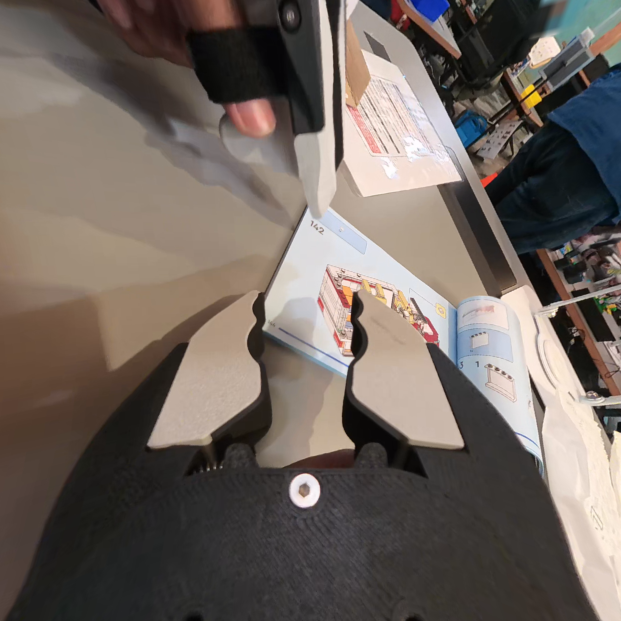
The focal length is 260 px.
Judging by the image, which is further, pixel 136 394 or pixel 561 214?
pixel 561 214

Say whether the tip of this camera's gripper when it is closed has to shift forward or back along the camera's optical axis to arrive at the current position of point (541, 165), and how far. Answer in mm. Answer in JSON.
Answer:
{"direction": "forward", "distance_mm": 710}

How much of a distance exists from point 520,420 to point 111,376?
0.257 metres

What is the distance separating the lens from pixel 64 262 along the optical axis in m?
0.114

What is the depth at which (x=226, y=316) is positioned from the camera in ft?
0.348

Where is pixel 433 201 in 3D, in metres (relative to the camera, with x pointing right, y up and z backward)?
(0.161, 0.142, -0.340)

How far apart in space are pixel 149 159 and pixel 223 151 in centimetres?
5.0

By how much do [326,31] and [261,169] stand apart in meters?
0.099

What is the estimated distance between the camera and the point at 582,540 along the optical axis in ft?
0.776

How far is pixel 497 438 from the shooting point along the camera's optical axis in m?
0.063

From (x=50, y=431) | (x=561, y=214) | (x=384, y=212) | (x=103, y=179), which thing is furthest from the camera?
(x=561, y=214)

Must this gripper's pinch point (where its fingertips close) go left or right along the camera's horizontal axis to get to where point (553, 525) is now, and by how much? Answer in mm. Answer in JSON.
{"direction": "right", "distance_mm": 46}

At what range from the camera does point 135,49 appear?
5.20 inches

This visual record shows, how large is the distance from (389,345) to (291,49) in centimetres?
11.2

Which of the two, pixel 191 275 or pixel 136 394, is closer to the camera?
pixel 136 394

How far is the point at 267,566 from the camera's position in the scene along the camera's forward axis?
4.1 cm

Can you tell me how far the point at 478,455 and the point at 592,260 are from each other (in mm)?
1875

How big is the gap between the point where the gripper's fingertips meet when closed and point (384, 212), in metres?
0.172

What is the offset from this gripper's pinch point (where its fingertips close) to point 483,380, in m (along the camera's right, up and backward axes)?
(0.139, -0.064, -0.063)

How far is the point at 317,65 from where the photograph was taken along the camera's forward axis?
0.098 m

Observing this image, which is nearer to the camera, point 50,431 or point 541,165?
point 50,431

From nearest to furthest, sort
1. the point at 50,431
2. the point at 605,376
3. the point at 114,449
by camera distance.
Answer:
the point at 114,449
the point at 50,431
the point at 605,376

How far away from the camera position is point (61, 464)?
3.72 inches

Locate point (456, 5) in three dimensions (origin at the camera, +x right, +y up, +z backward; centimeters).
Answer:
(182.0, 381.6, -325.5)

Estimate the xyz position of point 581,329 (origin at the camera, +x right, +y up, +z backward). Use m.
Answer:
(1.232, -0.085, -1.184)

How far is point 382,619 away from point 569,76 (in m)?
4.002

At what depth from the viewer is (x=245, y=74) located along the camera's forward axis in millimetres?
109
